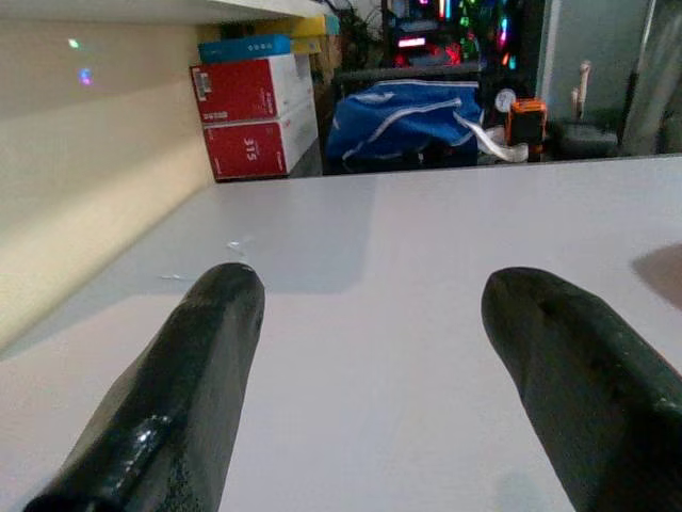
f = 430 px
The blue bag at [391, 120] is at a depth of 75.1 centimeters.
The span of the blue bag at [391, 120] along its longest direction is 28.6 centimeters.
